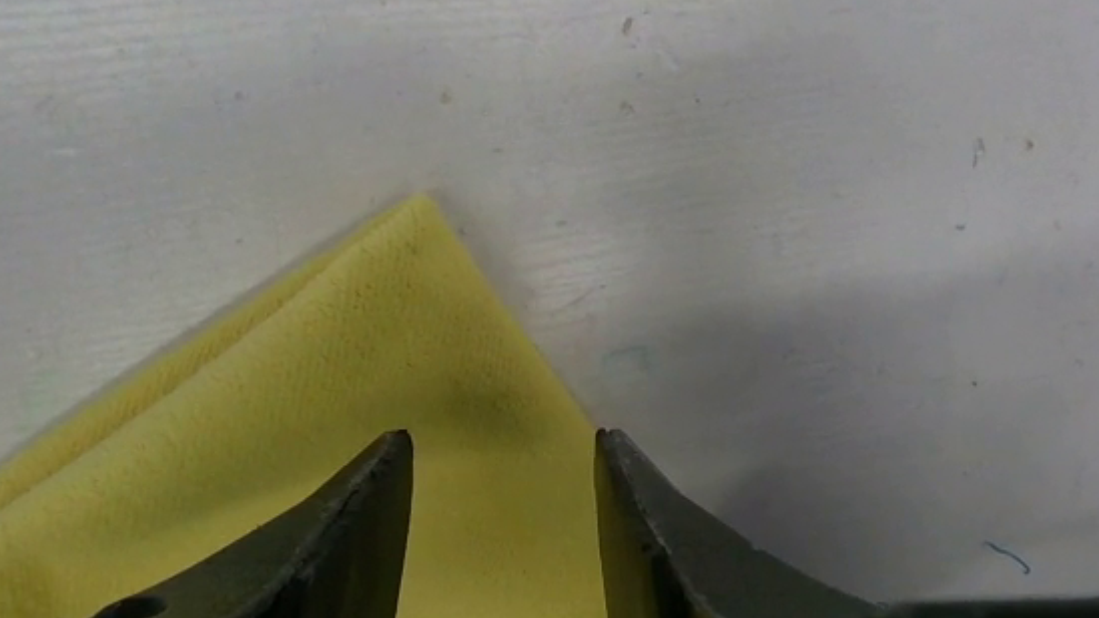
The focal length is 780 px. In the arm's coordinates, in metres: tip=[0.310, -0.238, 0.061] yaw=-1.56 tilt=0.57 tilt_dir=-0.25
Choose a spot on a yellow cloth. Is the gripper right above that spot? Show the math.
Yellow cloth: pixel (386, 334)
Spot straight below the gripper: (483, 364)
Error right in the picture ≈ -0.023 m
Error up in the picture ≈ 0.009 m
Picture right, in the arm's axes = (cos(yaw), sin(yaw)) = (cos(-1.56), sin(-1.56)) = (0.011, -1.000)
Picture up, in the arm's axes = (-sin(yaw), cos(yaw)) = (1.000, 0.011)
Move = error right × picture right + error up × picture up = -0.023 × (0.011, -1.000) + 0.009 × (1.000, 0.011) = (0.009, 0.023) m
New position = tip + move = (0.310, -0.238) + (0.009, 0.023) = (0.319, -0.215) m
Length of the move = √(0.009² + 0.023²) = 0.025 m
Lined up (within 0.02 m)? 0.025 ≥ 0.02, so no
